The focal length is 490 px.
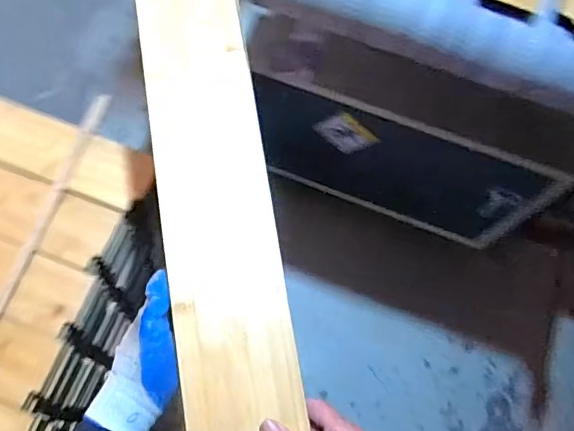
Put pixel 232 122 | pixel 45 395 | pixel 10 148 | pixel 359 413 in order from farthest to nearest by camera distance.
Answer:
pixel 359 413 → pixel 10 148 → pixel 45 395 → pixel 232 122

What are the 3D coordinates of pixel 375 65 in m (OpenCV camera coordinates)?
(0.200, -0.354, 1.312)

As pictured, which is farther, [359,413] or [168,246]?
[359,413]

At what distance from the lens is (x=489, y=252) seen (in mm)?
1592

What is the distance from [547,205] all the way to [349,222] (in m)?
0.498

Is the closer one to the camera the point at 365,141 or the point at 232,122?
the point at 232,122

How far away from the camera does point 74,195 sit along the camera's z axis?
810 mm

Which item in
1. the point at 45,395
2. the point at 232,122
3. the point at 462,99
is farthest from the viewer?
the point at 462,99

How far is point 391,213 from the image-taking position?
1559 millimetres

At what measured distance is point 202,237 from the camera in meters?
0.495

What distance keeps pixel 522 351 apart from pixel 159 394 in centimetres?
141.7

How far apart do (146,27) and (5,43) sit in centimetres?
176.0

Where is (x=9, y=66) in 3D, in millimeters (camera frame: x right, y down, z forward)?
(-1158, -615, 1979)

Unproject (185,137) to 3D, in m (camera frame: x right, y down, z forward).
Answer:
(-0.112, -0.082, 0.534)

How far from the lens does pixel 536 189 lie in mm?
1378

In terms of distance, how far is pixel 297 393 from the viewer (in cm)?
45.1

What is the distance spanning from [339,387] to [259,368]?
116.8 cm

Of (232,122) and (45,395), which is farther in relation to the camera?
(45,395)

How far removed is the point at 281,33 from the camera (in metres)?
1.226

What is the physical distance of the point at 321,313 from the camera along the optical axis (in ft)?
5.206

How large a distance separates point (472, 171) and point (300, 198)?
47.2 centimetres

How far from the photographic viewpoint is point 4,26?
195.4 centimetres

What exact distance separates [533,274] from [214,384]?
55.23 inches
